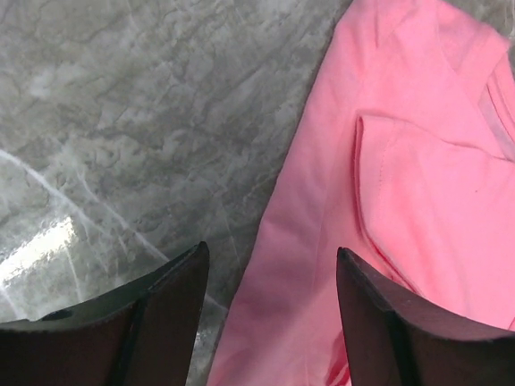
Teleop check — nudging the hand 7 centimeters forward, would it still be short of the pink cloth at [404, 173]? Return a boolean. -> False
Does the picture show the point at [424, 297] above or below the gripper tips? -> Below
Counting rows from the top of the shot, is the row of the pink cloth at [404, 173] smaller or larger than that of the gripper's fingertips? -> Smaller
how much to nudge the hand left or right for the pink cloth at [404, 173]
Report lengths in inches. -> 2.7 right
